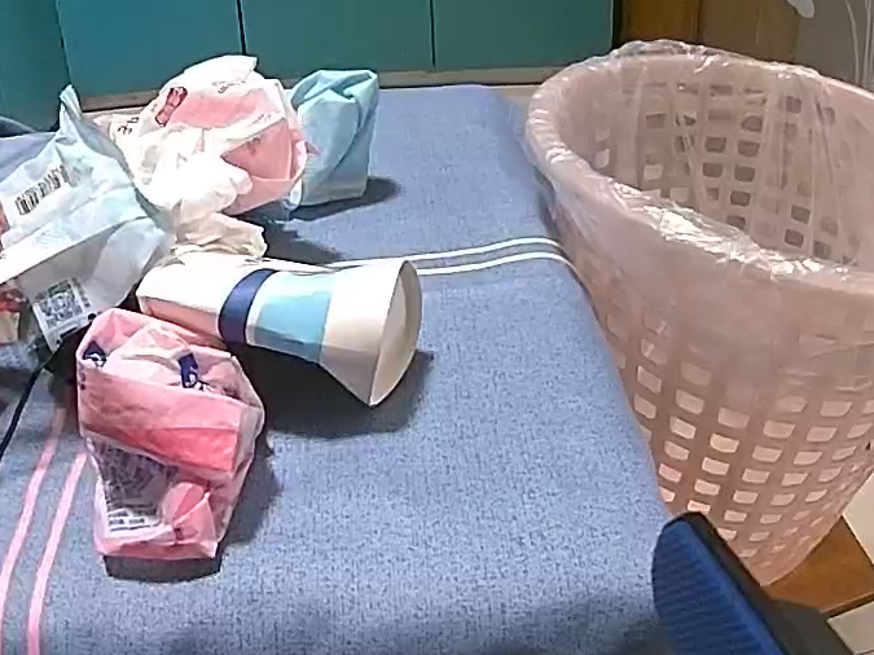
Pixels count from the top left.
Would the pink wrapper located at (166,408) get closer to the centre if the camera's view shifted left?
Yes

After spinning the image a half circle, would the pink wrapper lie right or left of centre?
Right

